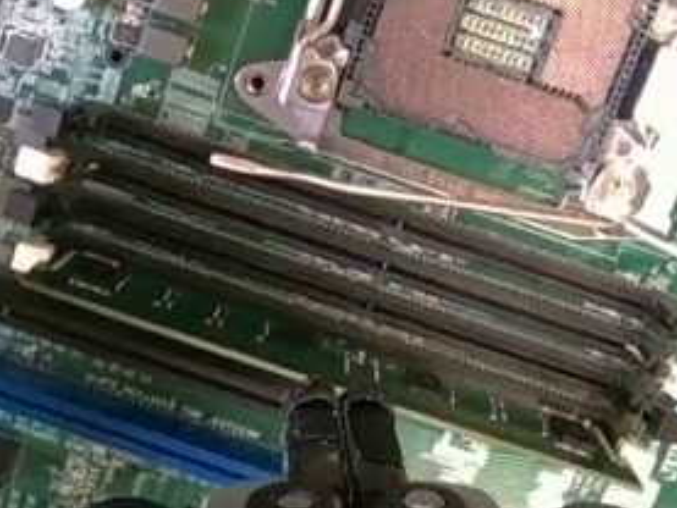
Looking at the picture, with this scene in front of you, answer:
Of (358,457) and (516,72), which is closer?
(358,457)

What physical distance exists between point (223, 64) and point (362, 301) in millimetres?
63

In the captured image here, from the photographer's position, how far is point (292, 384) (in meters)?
0.225

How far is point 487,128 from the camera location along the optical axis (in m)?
0.215

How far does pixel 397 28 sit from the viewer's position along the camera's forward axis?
0.683ft

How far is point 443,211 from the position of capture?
0.221 meters

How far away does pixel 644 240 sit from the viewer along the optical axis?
22.2 cm

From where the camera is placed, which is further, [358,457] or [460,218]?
[460,218]

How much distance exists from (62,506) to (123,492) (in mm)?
17

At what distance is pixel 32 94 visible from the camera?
8.49 inches

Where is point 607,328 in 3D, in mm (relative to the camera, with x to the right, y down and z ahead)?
(60, 16, 225)

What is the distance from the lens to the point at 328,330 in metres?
0.224

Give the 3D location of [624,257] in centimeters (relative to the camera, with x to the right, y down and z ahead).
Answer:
(6.4, 0.0, 22.4)

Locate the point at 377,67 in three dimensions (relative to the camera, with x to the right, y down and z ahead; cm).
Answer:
(0.9, -4.1, 21.1)

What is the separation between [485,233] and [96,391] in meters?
0.101

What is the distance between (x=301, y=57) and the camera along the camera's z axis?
207 mm

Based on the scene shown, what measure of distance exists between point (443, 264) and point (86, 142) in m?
0.087

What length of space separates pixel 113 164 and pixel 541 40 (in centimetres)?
9.9

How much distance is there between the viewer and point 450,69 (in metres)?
0.211

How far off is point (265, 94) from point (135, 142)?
31 millimetres
